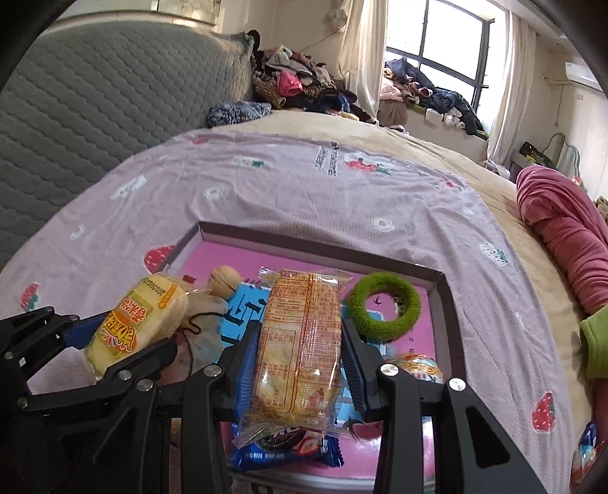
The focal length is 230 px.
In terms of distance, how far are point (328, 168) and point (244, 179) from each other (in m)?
0.191

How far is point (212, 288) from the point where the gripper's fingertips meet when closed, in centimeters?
12.0

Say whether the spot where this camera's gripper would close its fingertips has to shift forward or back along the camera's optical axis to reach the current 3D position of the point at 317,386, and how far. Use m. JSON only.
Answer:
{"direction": "back", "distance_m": 0.040}

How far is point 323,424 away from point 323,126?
1.102 m

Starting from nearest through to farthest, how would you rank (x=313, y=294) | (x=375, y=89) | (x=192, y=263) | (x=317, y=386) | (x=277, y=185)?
(x=317, y=386)
(x=313, y=294)
(x=192, y=263)
(x=277, y=185)
(x=375, y=89)

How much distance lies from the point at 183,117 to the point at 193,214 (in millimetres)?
738

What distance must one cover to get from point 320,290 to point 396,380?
6.5 cm

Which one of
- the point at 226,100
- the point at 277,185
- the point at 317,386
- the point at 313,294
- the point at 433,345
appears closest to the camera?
the point at 317,386

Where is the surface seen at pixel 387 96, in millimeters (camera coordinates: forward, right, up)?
(1741, 838, 1666)

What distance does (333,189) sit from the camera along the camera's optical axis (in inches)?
15.37

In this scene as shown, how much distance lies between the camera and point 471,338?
0.207 meters

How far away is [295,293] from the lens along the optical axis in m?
0.122

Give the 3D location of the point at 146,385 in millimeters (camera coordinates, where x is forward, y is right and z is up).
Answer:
(62, -56, -43)

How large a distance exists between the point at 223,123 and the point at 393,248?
0.954m

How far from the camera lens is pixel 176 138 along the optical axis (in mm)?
569

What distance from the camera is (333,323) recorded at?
0.110 metres

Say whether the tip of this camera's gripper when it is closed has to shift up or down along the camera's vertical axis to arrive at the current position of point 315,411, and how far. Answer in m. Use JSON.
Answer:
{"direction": "down", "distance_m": 0.024}

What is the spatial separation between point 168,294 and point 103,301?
161 mm

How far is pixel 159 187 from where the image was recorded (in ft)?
1.210

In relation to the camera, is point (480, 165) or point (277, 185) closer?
point (277, 185)

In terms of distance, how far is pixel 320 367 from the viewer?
0.094 m

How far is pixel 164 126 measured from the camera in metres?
0.643

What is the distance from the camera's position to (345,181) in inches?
16.75

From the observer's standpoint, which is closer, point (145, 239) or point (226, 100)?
point (145, 239)

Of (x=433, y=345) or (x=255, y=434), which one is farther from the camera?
(x=433, y=345)

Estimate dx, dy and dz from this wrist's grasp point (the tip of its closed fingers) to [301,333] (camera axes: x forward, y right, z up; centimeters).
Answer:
(-2.3, -0.1, 0.5)

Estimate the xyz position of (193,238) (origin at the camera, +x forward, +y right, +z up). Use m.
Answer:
(0.261, -0.131, 0.033)
